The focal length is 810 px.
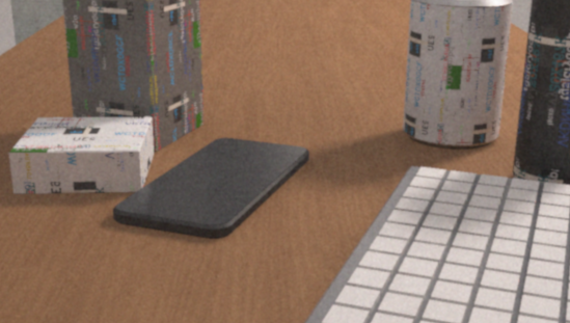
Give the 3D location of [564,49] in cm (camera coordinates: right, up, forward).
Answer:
(16.7, 6.7, 48.3)

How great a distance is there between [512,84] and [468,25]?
0.820ft

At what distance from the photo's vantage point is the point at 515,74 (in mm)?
840

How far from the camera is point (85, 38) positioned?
0.582m

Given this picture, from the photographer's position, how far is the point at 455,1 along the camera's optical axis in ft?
1.857

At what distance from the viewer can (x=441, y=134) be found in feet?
1.955

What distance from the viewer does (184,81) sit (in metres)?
0.616

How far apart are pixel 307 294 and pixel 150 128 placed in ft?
0.727

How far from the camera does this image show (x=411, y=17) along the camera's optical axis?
597 millimetres

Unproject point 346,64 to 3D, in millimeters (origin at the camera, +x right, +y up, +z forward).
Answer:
(66, 104, 875)

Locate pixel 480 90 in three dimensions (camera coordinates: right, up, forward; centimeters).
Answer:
(14.1, 5.1, 58.4)

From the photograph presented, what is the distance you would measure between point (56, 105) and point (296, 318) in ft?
1.361

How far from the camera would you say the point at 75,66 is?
1.943ft

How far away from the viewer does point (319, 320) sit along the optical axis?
33.8cm

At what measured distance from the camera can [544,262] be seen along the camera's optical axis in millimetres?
384
